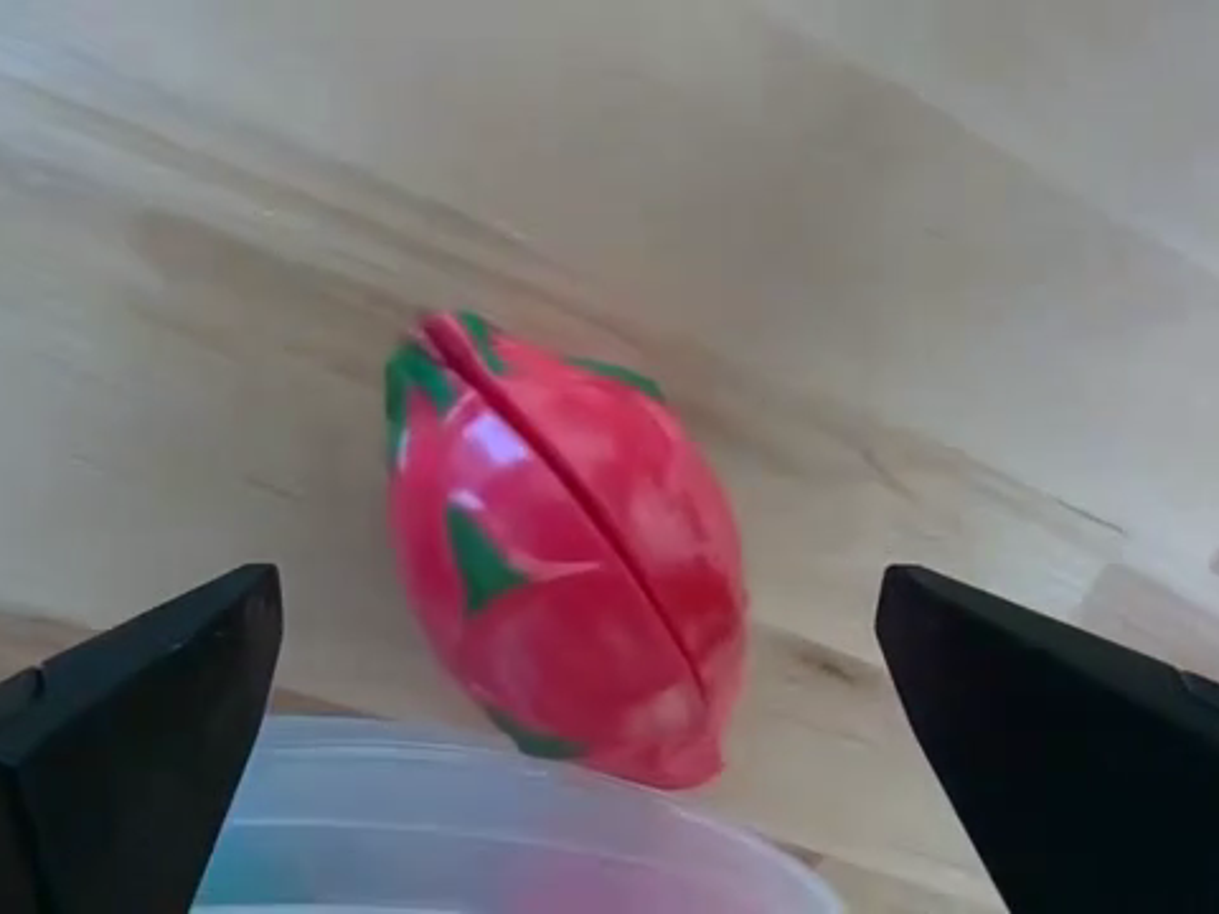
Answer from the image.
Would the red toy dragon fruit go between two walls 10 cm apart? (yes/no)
Yes.
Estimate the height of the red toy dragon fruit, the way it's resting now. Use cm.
Roughly 4.6 cm.
